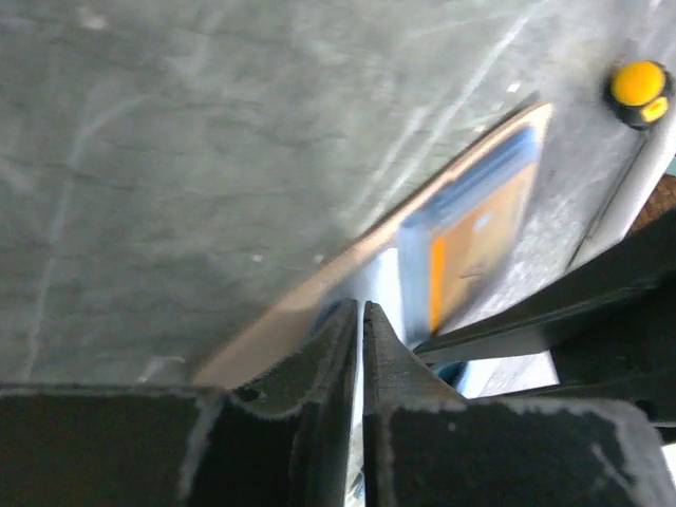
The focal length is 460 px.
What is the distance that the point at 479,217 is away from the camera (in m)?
0.19

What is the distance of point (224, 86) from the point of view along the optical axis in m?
0.08

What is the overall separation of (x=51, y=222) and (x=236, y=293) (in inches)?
1.81

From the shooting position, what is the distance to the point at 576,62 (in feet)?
0.61

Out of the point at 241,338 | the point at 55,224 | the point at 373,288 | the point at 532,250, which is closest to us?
the point at 55,224

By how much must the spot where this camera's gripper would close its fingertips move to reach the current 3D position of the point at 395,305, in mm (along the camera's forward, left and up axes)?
(33, -16, -3)

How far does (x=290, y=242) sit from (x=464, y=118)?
73 mm

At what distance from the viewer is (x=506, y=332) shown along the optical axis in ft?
0.60

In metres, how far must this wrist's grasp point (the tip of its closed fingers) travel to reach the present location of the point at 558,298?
0.09

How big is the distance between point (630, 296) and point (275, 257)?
0.14 meters

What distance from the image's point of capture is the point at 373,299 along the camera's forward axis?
16.6 cm

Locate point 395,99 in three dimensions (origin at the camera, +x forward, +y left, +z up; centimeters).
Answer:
(11.6, -1.5, 3.9)

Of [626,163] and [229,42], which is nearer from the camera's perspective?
[229,42]

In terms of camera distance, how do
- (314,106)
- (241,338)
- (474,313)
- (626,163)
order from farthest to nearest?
(626,163), (474,313), (241,338), (314,106)

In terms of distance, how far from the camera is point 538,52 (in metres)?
0.16

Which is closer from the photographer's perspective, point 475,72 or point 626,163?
point 475,72

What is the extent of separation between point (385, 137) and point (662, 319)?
0.13 metres

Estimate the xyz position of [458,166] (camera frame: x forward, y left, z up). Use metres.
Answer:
(0.158, -0.043, 0.031)

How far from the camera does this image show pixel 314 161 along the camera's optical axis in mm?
108

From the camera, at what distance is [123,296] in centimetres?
9.1

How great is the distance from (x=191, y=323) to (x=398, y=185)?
0.07m

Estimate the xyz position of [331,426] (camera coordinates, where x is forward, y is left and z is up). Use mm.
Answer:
(89, 1, -34)

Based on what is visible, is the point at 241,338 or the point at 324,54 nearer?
the point at 324,54

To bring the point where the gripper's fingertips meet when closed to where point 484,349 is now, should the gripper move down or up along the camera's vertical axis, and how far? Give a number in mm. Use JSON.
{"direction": "down", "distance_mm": 24}

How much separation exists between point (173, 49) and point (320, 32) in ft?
0.10

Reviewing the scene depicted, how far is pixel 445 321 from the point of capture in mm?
231

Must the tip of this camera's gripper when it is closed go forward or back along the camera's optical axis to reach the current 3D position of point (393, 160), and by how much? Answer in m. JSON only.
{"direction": "back", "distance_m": 0.019}
